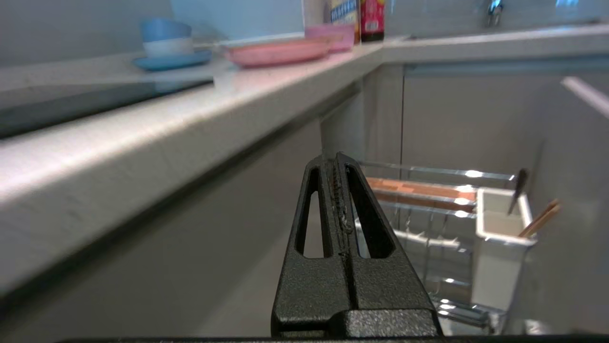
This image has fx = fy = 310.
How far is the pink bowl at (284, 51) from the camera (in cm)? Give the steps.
Real size ~ 17.5 cm
Edge pixels: (228, 59), (329, 46)
Size in the image = sqrt((329 - 228)**2 + (59 - 46)**2) = 102 px
Depth = focal length * real size / size in the image = 310 * 17.5 / 102 = 53.2 cm
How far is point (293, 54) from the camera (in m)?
0.498
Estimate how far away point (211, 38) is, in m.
0.874
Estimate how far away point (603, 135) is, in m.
0.385
